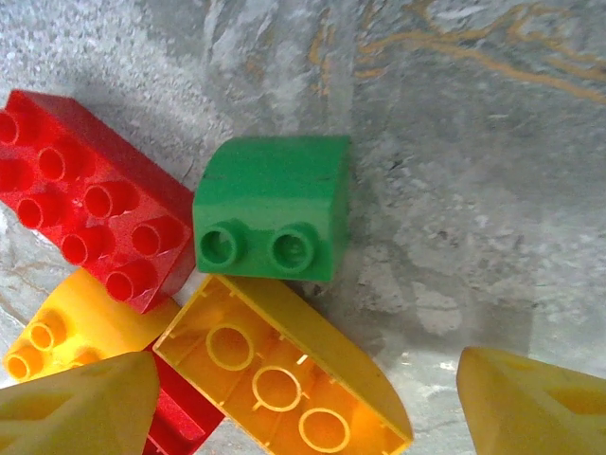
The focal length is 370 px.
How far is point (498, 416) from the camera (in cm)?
7.6
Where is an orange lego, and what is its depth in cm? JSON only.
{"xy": [80, 327], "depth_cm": 11.0}
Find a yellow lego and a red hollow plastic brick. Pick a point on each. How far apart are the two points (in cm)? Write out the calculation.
Yellow lego: pixel (247, 341), depth ≈ 9.2 cm
Red hollow plastic brick: pixel (77, 184), depth ≈ 10.0 cm
Offset across the image ≈ 6.3 cm
Depth offset = 10.0 − 9.2 = 0.8 cm
Total distance = √(offset across the image² + depth offset²) = √(6.3² + 0.8²) = 6.4 cm
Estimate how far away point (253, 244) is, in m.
0.080
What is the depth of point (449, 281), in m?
0.101
